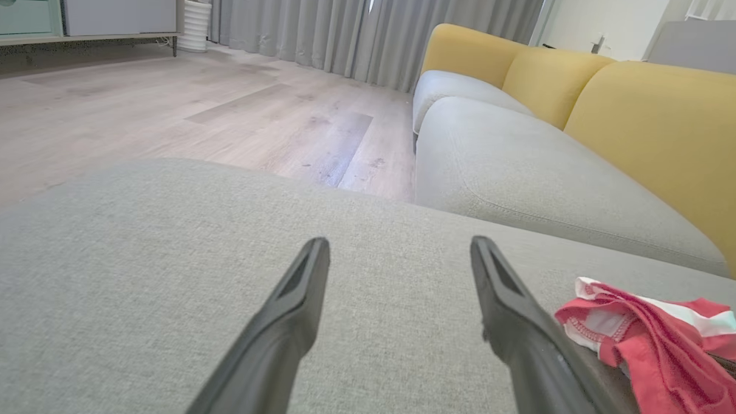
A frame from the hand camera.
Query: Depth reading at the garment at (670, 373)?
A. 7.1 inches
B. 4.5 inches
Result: A. 7.1 inches
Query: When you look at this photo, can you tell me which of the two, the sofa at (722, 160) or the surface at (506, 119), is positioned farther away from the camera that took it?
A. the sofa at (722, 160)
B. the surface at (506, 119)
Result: B. the surface at (506, 119)
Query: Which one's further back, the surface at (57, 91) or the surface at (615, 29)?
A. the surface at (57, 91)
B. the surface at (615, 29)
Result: B. the surface at (615, 29)
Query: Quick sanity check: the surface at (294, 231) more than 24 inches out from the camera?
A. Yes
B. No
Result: B. No
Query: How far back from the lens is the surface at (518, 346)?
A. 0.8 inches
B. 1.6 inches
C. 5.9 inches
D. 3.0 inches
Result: D. 3.0 inches
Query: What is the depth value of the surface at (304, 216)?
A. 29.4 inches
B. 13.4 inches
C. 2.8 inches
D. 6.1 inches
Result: B. 13.4 inches
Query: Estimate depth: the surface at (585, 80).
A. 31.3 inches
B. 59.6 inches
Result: B. 59.6 inches
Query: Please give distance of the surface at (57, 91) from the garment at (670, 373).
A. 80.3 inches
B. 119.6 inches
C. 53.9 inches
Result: A. 80.3 inches
